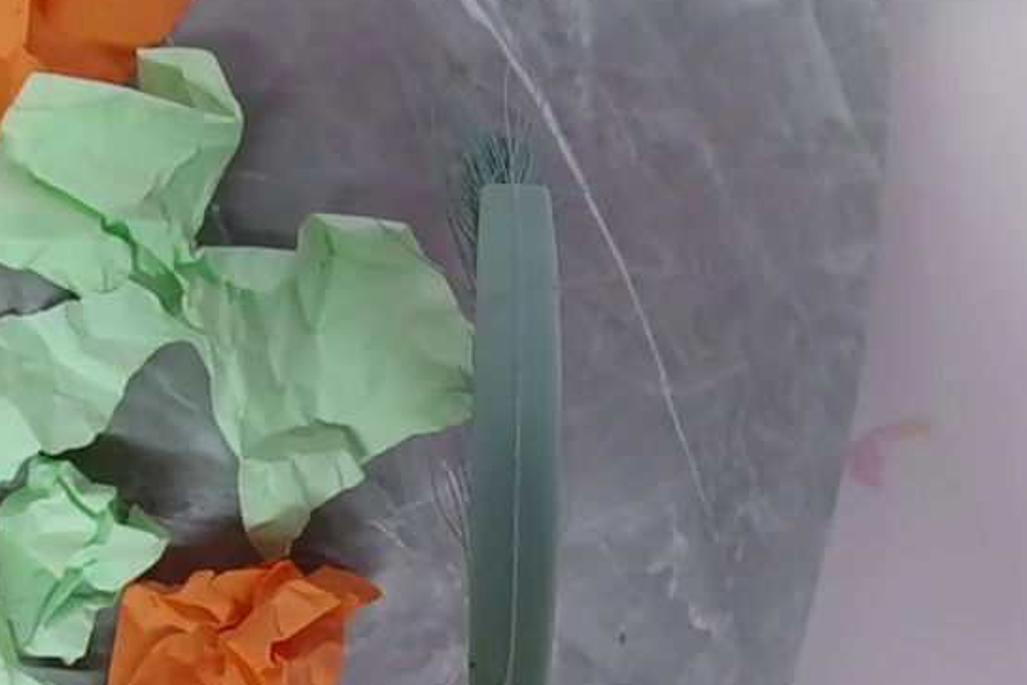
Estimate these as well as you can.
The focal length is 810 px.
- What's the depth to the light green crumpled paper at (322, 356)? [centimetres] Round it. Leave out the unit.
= 21
